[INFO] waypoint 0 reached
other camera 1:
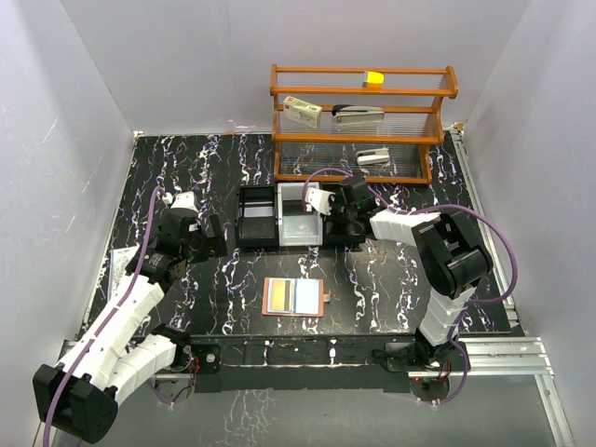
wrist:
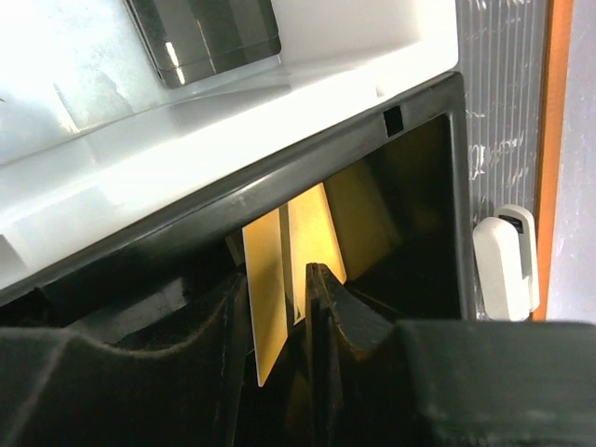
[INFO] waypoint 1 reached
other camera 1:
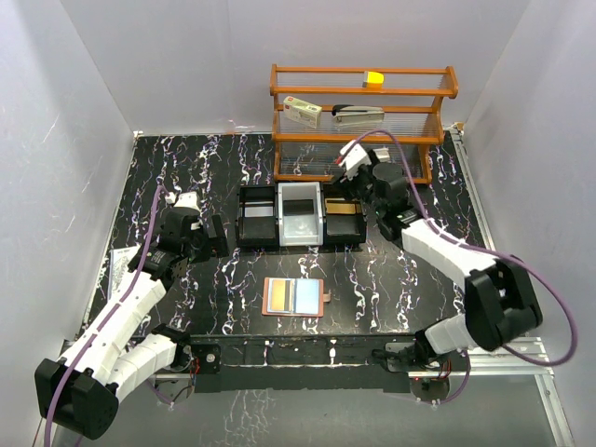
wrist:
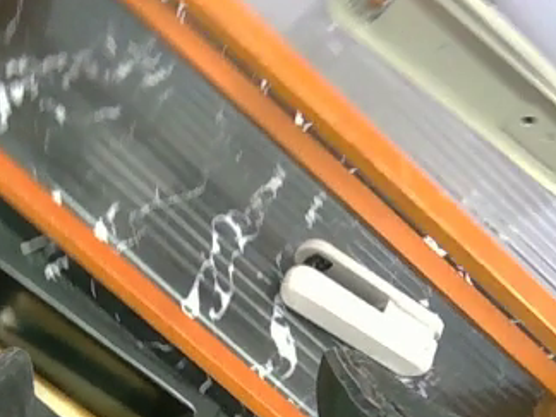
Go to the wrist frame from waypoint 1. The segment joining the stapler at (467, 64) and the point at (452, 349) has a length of 218 mm.
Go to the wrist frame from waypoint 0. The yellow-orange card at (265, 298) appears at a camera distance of 150 mm.
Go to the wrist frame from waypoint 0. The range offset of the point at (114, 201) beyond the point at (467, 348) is 31 mm.
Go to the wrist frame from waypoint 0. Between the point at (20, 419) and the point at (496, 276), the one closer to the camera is the point at (20, 419).
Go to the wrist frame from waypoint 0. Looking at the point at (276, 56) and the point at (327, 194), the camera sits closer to the point at (276, 56).
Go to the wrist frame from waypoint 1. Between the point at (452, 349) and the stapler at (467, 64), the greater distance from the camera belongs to the point at (452, 349).
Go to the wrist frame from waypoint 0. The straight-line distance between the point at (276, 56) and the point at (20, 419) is 155 mm.
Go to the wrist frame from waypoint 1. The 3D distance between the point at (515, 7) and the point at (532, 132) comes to 69 mm.
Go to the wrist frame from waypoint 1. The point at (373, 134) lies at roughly 287 mm from the camera.
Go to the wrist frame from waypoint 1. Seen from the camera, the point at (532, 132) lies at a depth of 331 mm.
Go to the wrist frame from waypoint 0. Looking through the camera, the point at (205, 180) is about 72 mm away.
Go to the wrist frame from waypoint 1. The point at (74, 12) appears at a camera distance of 442 mm.
